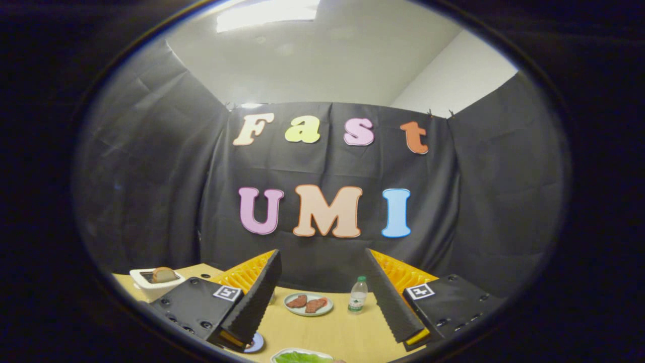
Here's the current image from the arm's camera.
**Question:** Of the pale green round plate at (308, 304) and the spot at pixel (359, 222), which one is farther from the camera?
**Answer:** The spot at pixel (359, 222).

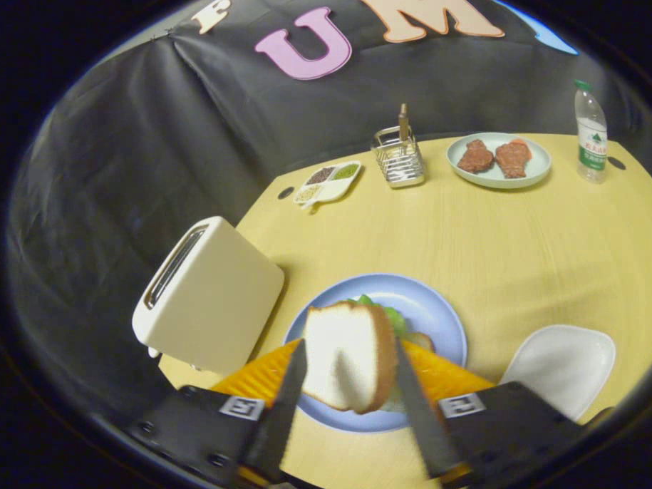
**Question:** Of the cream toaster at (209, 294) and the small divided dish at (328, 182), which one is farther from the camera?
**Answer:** The small divided dish.

